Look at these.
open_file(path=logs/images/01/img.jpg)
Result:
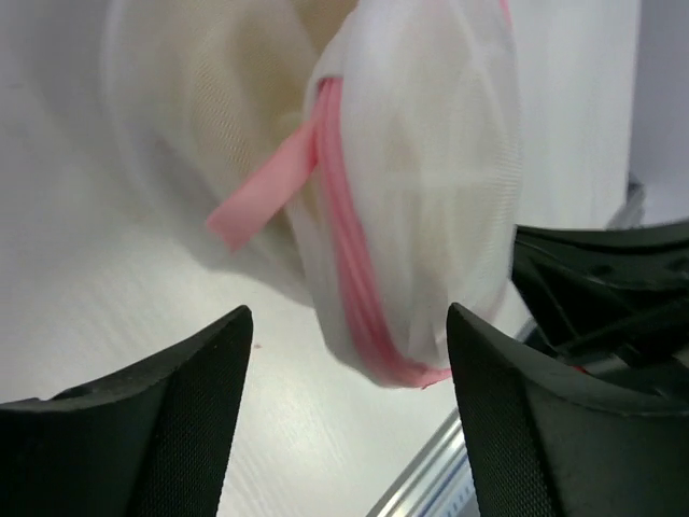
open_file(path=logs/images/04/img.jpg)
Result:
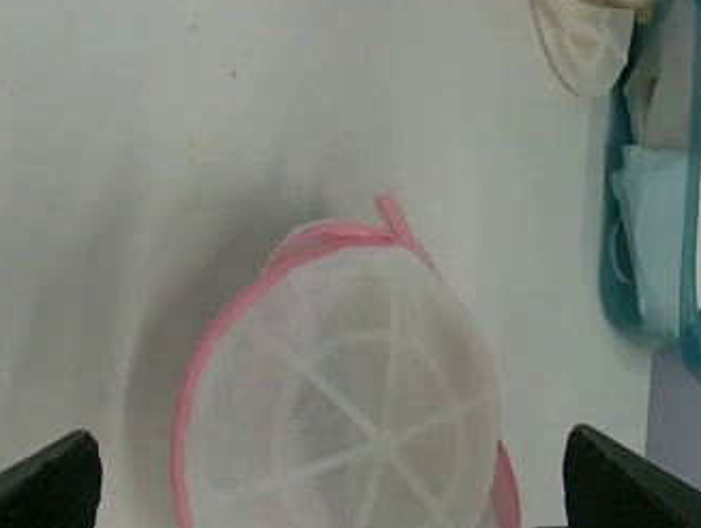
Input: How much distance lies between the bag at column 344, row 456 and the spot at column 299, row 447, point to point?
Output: 19 mm.
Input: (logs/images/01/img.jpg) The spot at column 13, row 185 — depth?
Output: 143 mm.
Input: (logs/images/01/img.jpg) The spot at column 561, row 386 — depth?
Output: 78 mm.
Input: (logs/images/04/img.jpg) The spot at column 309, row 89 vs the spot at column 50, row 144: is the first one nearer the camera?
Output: No.
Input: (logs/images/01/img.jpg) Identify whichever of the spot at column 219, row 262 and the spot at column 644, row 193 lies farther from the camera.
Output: The spot at column 644, row 193.
